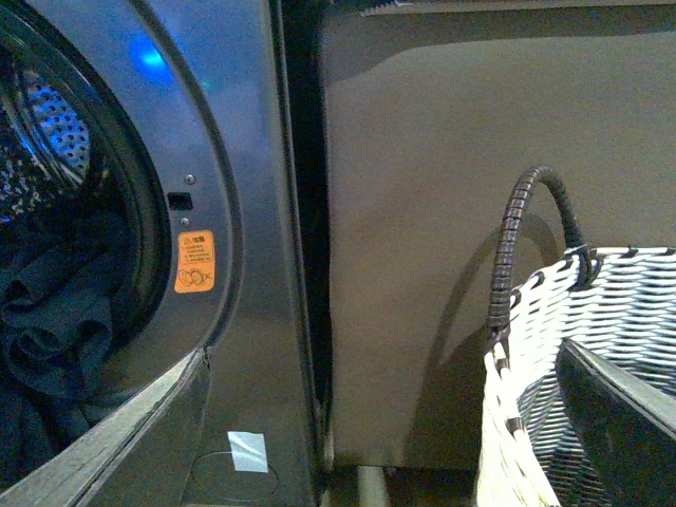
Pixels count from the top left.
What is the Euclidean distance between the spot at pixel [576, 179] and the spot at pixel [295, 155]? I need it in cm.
22.1 centimetres
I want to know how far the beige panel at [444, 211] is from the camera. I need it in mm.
348 millimetres
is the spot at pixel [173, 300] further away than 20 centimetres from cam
Yes
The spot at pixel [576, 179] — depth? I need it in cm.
32.6 centimetres
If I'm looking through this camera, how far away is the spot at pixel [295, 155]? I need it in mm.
332 millimetres
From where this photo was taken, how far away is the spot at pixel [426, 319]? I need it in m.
0.407 metres
